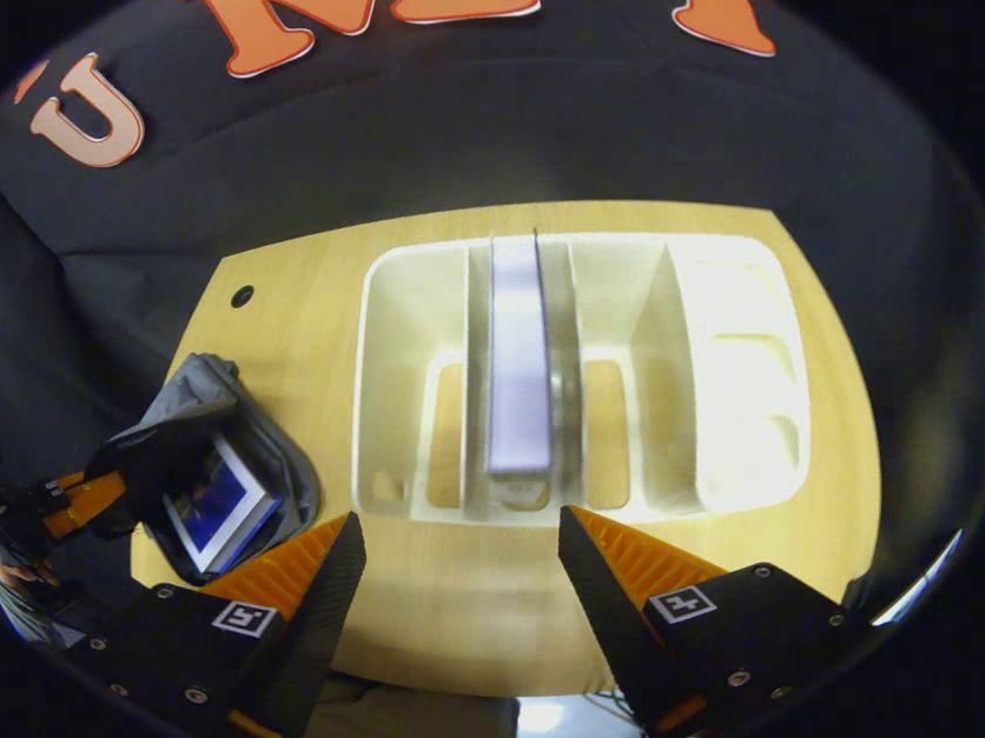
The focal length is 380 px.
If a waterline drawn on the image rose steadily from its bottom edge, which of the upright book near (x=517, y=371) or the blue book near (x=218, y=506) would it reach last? the upright book
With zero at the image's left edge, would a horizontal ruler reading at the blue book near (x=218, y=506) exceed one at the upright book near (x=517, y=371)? no
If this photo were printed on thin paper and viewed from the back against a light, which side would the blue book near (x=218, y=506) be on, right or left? right
